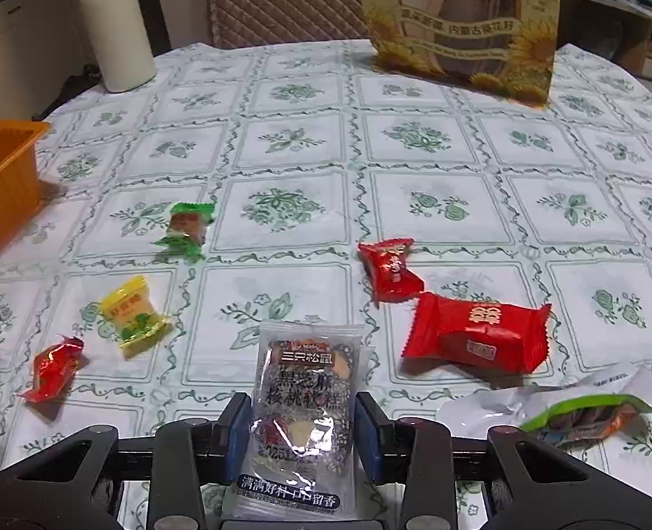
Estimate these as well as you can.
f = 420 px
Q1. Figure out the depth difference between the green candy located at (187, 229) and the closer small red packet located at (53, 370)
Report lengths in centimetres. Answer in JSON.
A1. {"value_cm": 6.8}

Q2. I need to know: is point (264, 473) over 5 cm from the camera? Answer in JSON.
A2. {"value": true}

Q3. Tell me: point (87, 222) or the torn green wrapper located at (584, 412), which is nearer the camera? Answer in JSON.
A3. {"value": "torn green wrapper located at (584, 412)"}

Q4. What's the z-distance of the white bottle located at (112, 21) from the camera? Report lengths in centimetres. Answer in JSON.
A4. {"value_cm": 38.8}

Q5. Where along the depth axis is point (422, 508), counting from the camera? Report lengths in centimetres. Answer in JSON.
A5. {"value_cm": 6.1}

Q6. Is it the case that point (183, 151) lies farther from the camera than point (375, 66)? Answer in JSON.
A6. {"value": false}

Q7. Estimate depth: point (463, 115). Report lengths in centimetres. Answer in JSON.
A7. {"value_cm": 35.0}

